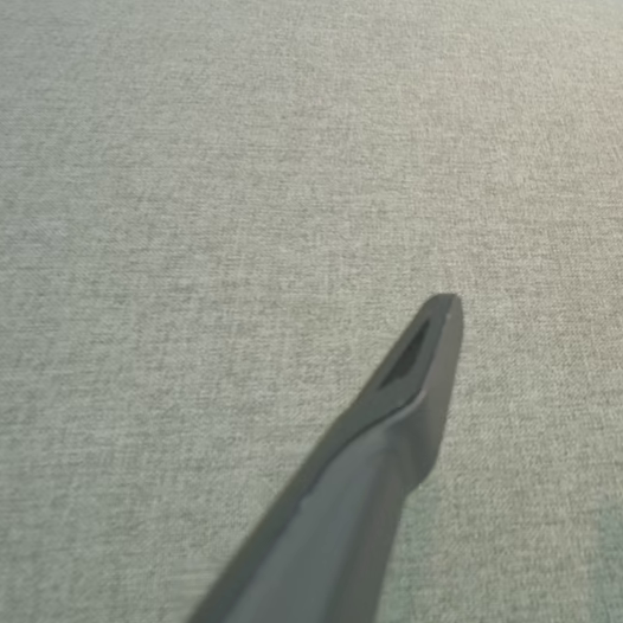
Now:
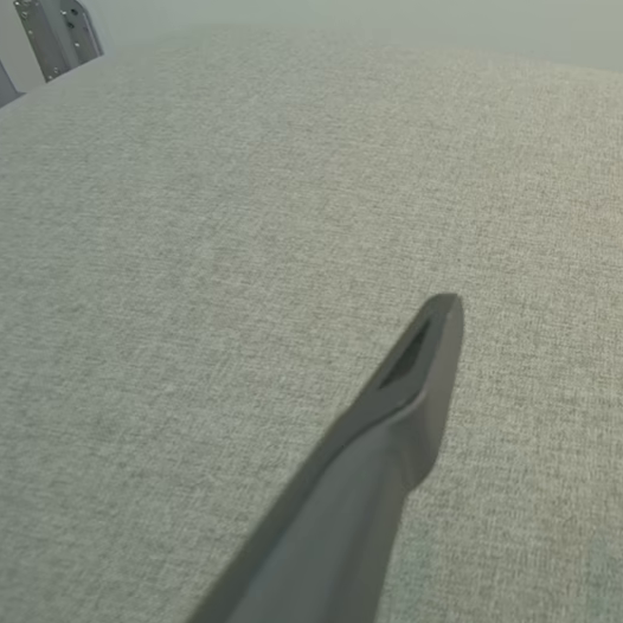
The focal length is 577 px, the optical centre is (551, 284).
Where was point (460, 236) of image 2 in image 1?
[72, 135]
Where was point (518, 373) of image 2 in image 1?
[124, 269]
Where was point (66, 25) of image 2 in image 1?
out of view
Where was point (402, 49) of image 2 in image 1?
out of view
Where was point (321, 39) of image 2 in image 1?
out of view
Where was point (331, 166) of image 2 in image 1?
out of view
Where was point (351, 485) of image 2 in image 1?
on the gripper
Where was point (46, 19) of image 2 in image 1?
out of view
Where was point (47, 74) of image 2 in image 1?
out of view
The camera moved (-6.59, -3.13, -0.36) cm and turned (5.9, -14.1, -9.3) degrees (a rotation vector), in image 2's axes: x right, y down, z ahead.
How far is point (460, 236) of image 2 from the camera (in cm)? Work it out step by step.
Match in image 1: (72, 135)
Lens distortion: too large to triangulate
Depth by eye ≈ 23.1 cm
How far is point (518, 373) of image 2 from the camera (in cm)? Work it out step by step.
Match in image 1: (124, 269)
Lens distortion: too large to triangulate
Depth by eye ≈ 18.6 cm
